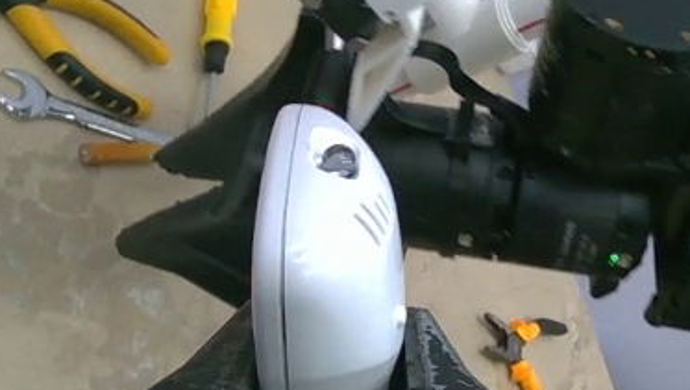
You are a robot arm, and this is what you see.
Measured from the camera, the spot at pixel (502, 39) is 39 cm away.
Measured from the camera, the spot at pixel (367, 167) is 11 cm away.
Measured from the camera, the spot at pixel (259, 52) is 53 cm away.
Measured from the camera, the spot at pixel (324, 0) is 23 cm away.
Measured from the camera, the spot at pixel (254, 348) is 12 cm away.
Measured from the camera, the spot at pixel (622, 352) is 85 cm away.
